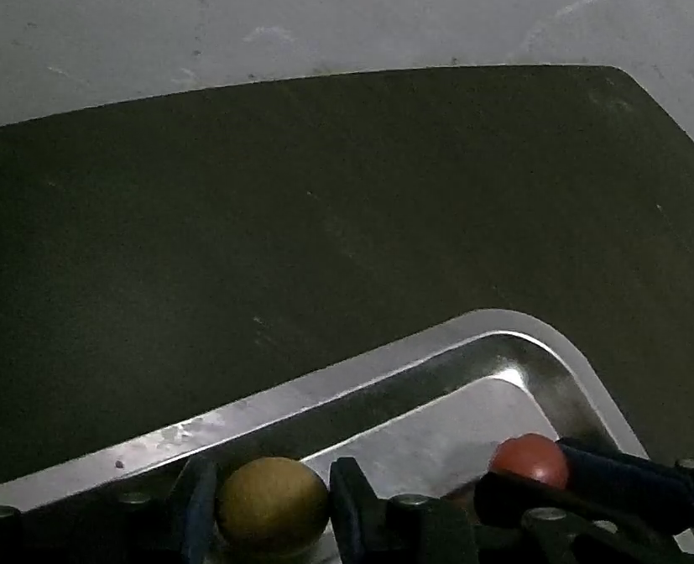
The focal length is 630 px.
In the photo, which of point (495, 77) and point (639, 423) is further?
point (495, 77)

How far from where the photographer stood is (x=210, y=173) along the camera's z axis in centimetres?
25.2

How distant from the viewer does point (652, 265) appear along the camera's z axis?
290mm

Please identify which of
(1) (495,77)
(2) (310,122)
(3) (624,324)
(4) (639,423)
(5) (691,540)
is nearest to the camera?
(5) (691,540)

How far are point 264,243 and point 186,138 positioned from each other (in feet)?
0.219

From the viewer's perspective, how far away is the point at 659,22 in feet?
1.322

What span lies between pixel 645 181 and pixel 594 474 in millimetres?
222

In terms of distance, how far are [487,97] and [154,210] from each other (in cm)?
20.3

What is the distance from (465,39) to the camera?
34.1cm

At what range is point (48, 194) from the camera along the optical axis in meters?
0.226

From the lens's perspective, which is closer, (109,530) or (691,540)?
(109,530)

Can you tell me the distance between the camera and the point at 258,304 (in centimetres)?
21.9

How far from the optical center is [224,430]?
170mm

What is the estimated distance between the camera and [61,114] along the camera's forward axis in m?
0.255

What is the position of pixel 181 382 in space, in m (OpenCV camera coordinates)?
(-0.052, 0.032, 0.193)

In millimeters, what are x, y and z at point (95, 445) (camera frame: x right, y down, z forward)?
(-75, 49, 173)

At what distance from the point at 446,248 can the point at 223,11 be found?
143 mm

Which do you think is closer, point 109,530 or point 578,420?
point 109,530

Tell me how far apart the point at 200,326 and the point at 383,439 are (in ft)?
0.235

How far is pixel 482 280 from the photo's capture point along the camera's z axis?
9.93 inches

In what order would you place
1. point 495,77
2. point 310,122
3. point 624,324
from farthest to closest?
point 495,77, point 310,122, point 624,324

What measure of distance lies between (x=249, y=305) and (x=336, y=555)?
0.297 feet

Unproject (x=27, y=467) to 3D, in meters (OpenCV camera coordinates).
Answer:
(-0.094, 0.054, 0.163)
